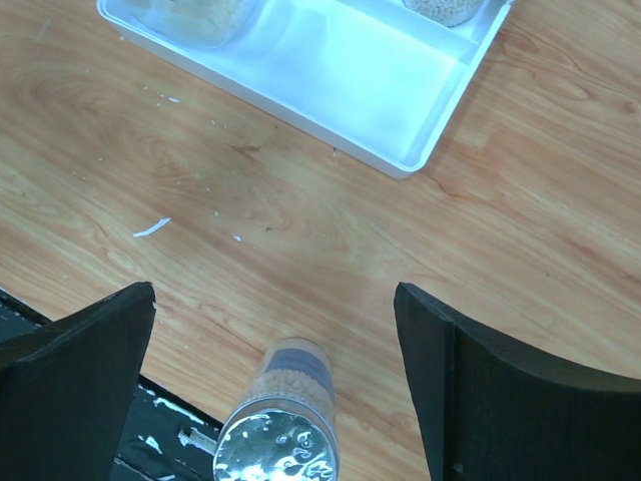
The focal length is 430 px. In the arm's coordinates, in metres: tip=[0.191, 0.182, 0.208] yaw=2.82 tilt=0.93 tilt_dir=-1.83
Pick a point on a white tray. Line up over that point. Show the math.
White tray: at (348, 65)
Where the gripper would land: (303, 277)
Offset right in the image ≈ 0.036 m
Offset up in the image ≈ 0.167 m
Image right, in the arm's axes = (cos(yaw), sin(yaw)) = (cos(2.82), sin(2.82)) = (-0.949, 0.316)
Image up, in the arm's axes = (-sin(yaw), cos(yaw)) = (-0.316, -0.949)
Move = offset right × image right + offset up × image up = 0.036 × (-0.949, 0.316) + 0.167 × (-0.316, -0.949) = (-0.087, -0.147) m
Goal = tip + move = (0.191, 0.182) + (-0.087, -0.147) = (0.104, 0.035) m
Length of the move = √((-0.087)² + (-0.147)²) = 0.171 m
Lined up already (within 0.02 m)? 0.171 ≥ 0.02, so no
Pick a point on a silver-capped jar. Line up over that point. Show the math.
Silver-capped jar: at (276, 446)
Where the gripper would land: (303, 277)
Offset right in the image ≈ -0.004 m
Offset up in the image ≈ -0.072 m
Image right, in the arm's axes = (cos(yaw), sin(yaw)) = (cos(2.82), sin(2.82)) = (-0.949, 0.316)
Image up, in the arm's axes = (-sin(yaw), cos(yaw)) = (-0.316, -0.949)
Move = offset right × image right + offset up × image up = -0.004 × (-0.949, 0.316) + (-0.072) × (-0.316, -0.949) = (0.027, 0.067) m
Goal = tip + move = (0.191, 0.182) + (0.027, 0.067) = (0.218, 0.249) m
Length of the move = √(0.027² + 0.067²) = 0.072 m
Lined up already (within 0.02 m)? 0.072 ≥ 0.02, so no
